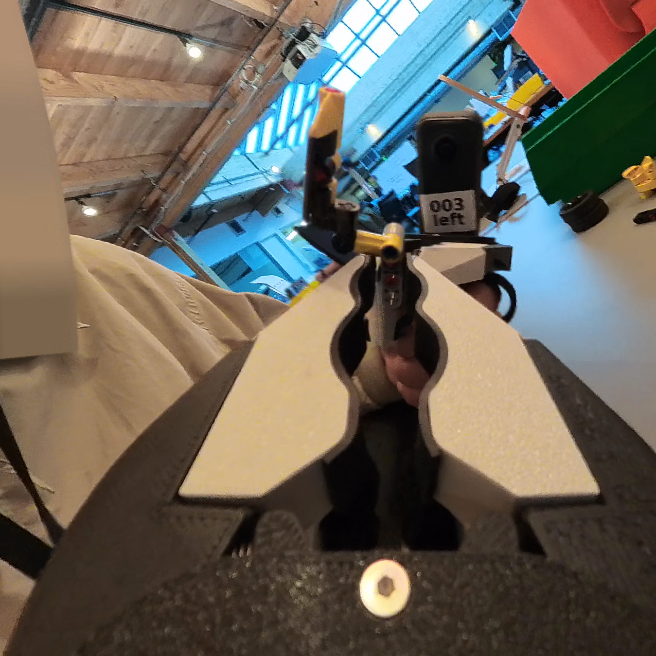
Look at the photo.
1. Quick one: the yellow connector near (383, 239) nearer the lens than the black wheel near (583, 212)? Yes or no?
Yes.
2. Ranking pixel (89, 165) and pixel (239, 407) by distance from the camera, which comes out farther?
pixel (89, 165)
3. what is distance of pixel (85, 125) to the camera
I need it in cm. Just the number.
424.1
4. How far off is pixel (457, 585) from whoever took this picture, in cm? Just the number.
5.0
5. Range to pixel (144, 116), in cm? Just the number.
467.5
